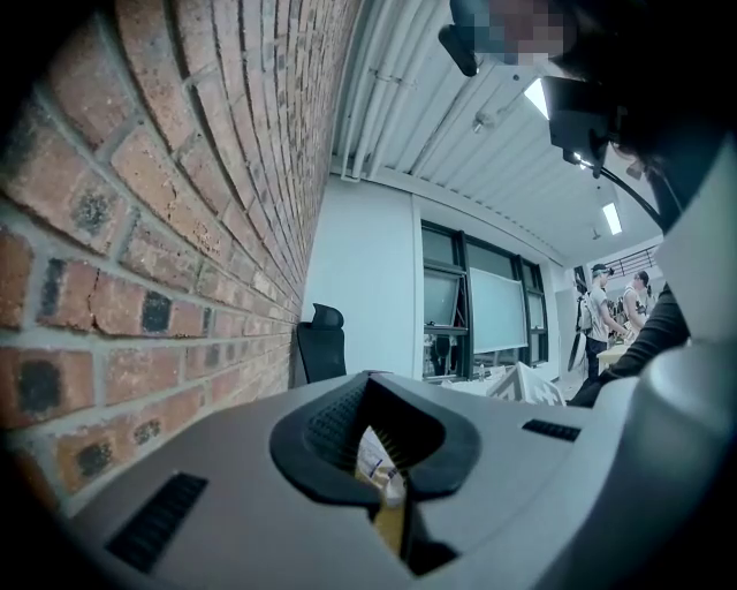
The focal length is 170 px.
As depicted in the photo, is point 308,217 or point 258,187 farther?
point 308,217

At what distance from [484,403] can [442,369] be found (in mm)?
2416

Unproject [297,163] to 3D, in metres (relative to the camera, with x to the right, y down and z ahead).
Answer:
(-0.241, -0.458, 0.513)

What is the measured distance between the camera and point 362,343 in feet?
4.760

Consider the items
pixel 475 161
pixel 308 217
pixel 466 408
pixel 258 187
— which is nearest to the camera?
pixel 466 408

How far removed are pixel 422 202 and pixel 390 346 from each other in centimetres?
181.2

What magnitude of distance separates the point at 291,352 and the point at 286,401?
1097 mm

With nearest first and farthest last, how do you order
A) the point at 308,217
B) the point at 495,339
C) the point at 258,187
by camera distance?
the point at 258,187, the point at 308,217, the point at 495,339

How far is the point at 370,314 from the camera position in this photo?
152.8 cm

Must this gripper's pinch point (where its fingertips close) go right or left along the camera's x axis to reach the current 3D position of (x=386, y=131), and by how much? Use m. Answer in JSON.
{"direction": "right", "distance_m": 0.158}

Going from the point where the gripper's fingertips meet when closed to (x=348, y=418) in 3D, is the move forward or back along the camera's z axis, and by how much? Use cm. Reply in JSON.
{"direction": "back", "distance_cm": 2.8}

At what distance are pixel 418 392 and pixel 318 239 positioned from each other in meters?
1.635

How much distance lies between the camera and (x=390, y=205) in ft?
6.139

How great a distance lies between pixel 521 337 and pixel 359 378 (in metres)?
3.766

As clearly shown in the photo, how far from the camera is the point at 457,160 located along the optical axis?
1.602 metres

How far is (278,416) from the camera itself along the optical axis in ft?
0.195

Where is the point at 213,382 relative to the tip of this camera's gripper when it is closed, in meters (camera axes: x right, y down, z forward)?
(-0.264, 0.100, 0.108)

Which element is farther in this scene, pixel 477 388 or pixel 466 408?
pixel 477 388

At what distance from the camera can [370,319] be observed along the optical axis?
1516mm

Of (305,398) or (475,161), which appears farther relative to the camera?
(475,161)

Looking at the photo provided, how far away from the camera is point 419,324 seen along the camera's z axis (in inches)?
64.44

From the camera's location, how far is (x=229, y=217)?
23.0 cm

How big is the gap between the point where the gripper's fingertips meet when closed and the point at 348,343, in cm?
137.6

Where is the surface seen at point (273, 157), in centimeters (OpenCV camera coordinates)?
(-21.7, -31.7, 32.2)

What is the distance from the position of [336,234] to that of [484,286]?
2.327 meters

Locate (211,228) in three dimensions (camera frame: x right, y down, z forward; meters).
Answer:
(-0.218, -0.089, 0.190)

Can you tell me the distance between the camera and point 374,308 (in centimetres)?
155.1
